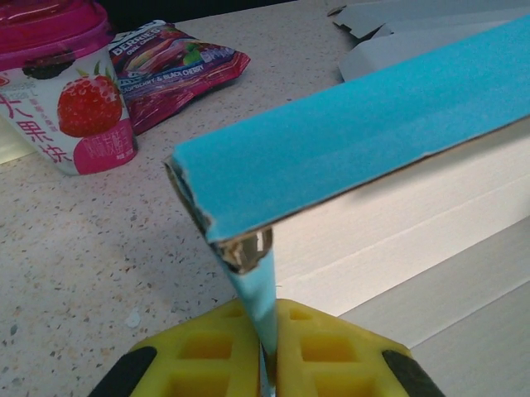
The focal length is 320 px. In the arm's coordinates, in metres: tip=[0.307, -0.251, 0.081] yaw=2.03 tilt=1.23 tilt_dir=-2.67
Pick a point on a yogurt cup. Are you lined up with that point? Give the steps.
Yogurt cup: at (61, 99)
Going straight down, the gripper lands at: (269, 316)
Error right in the picture ≈ -0.126 m
Error up in the picture ≈ 0.134 m
Picture right, in the arm's axes = (cos(yaw), sin(yaw)) = (cos(2.03), sin(2.03)) = (-0.443, 0.896)
Picture up, in the arm's axes = (-sin(yaw), cos(yaw)) = (-0.896, -0.443)
Move = error right · picture right + error up · picture up = -0.126 · (-0.443, 0.896) + 0.134 · (-0.896, -0.443) = (-0.064, -0.172) m
Target = tip + move = (0.307, -0.251) + (-0.064, -0.172) = (0.243, -0.423) m
Distance to move = √((-0.064)² + (-0.172)²) = 0.184 m
Lined up (within 0.02 m)? 0.184 ≥ 0.02, so no
